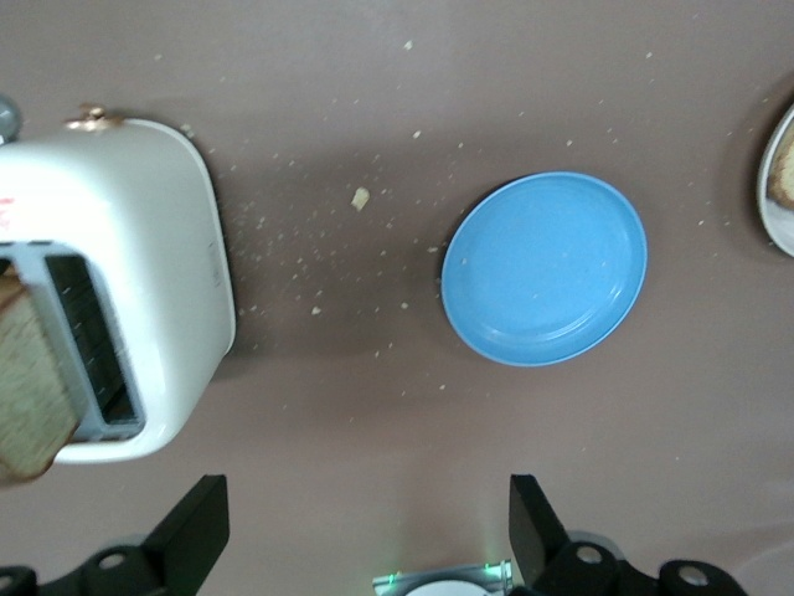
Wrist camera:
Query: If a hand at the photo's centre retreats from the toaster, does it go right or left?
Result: right
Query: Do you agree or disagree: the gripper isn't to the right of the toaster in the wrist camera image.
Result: disagree
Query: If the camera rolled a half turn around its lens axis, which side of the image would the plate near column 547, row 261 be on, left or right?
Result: left
